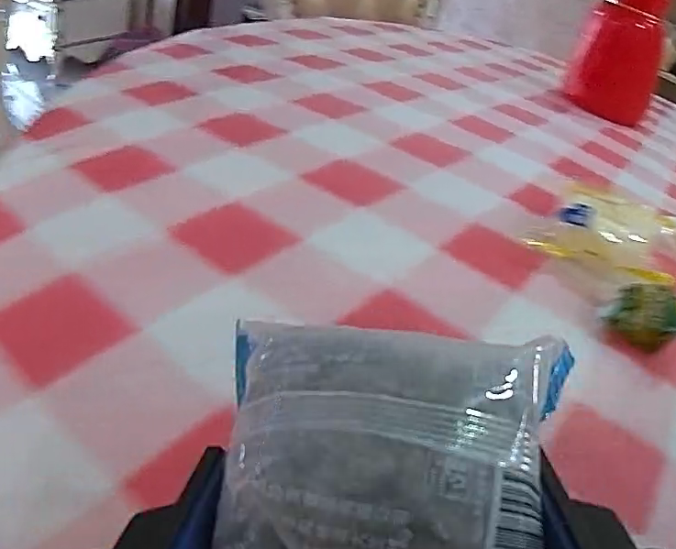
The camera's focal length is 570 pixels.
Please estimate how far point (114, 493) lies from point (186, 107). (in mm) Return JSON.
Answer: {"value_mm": 368}
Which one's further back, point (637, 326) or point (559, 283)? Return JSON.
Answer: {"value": "point (559, 283)"}
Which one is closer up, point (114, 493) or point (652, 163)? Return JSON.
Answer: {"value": "point (114, 493)"}
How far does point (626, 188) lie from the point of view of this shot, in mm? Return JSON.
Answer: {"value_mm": 512}
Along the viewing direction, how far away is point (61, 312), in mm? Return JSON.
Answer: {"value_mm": 239}
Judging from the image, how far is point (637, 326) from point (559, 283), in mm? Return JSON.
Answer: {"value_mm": 61}
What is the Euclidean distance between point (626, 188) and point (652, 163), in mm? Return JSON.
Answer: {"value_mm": 148}
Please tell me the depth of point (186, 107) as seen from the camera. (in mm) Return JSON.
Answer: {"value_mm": 465}
